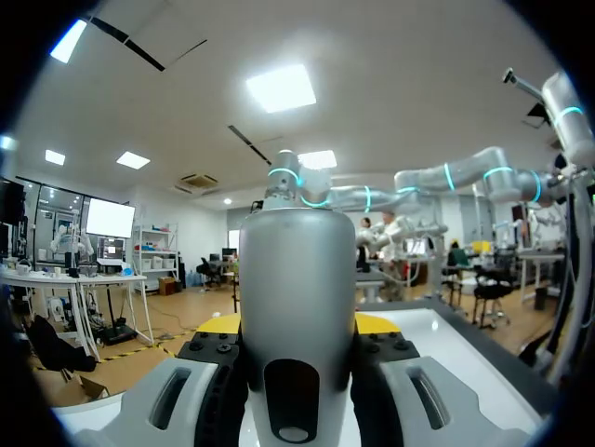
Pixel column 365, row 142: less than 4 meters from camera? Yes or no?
yes
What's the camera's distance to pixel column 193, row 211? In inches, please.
195 inches
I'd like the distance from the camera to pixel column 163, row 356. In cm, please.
121 centimeters
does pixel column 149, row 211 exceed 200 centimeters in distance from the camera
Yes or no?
yes
